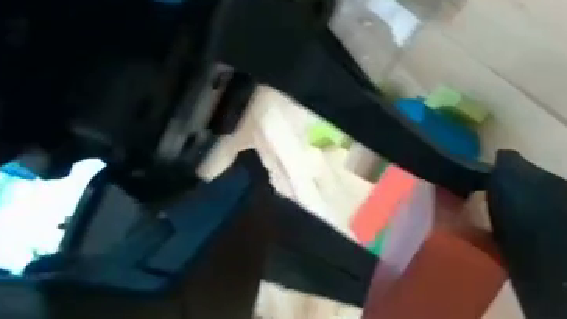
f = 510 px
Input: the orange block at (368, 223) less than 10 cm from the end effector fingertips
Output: No
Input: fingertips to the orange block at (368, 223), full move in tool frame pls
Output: Right 1.5 cm; down 14.9 cm; forward 19.8 cm
